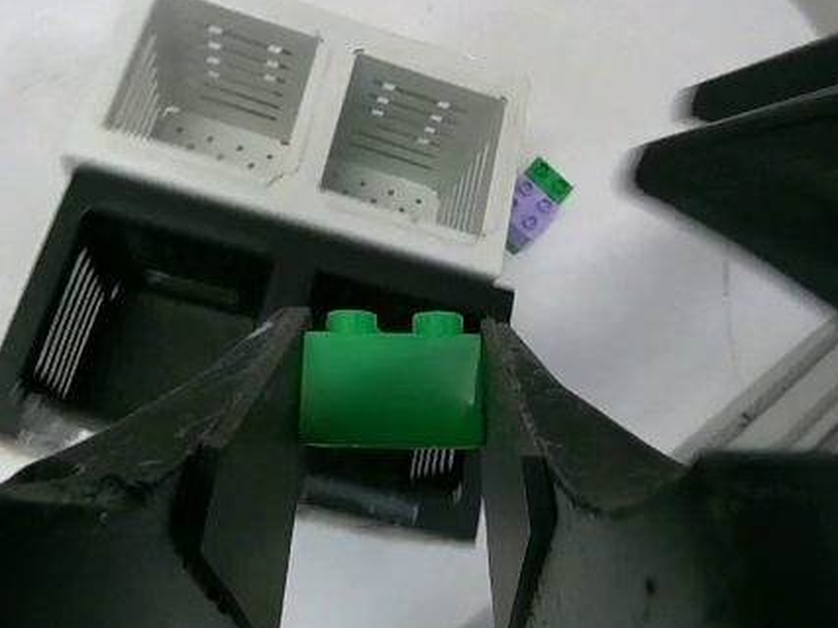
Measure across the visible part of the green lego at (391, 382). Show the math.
Physical span ≈ 2.1 cm
Endpoints: (390, 448), (392, 334)
Span in the image = √((392 - 390)² + (448 - 334)²) = 114 px
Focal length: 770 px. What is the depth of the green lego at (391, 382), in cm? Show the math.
Depth = focal length × physical span / span in the image = 770 × 2.1 / 114 = 14.2 cm
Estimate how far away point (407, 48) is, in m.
0.364
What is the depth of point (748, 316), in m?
0.522
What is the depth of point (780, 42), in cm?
62.1
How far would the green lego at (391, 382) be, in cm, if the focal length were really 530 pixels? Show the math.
Depth = focal length × physical span / span in the image = 530 × 2.1 / 114 = 9.8 cm
